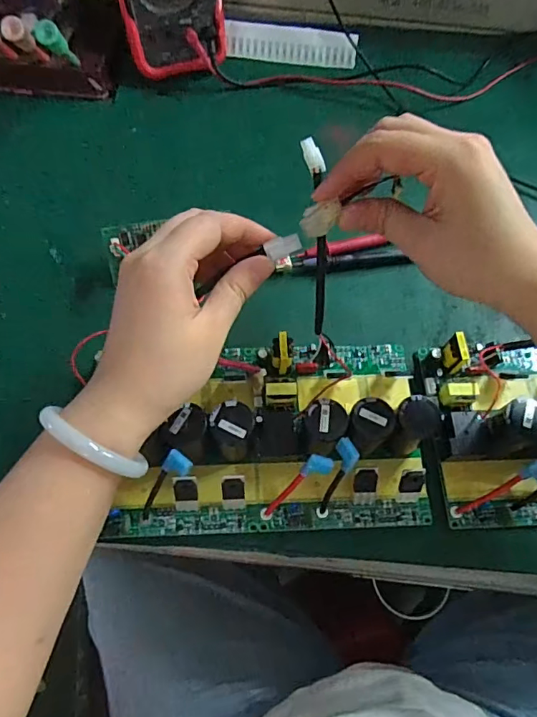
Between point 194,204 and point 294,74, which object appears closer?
point 194,204

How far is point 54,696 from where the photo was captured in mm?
762

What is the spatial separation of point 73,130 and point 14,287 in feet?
0.600

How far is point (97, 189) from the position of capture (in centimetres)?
46.4

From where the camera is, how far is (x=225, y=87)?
51.6 cm

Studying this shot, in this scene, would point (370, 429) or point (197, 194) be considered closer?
point (370, 429)

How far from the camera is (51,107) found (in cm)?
49.5

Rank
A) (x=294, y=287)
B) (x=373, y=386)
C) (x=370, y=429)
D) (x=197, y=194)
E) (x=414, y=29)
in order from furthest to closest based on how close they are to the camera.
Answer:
(x=414, y=29)
(x=197, y=194)
(x=294, y=287)
(x=373, y=386)
(x=370, y=429)

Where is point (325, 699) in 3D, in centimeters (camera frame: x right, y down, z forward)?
(4.7, 28.3, 40.6)

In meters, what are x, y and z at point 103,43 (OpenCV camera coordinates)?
(-0.171, -0.325, 0.506)

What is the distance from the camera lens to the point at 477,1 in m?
0.508

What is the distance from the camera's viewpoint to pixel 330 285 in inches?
16.71

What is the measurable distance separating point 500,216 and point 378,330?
0.566 feet

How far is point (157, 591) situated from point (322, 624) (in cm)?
18.2

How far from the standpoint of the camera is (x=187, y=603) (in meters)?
0.510

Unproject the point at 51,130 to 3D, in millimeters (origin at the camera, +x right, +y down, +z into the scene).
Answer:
(-214, -225, 484)

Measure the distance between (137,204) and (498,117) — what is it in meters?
0.438

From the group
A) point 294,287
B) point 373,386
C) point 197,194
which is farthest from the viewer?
point 197,194

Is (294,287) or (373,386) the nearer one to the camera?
(373,386)

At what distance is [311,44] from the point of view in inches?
21.01

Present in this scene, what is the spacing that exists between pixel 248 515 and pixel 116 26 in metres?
0.494

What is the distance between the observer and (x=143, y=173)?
18.80 inches

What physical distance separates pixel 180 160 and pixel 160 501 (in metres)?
0.333
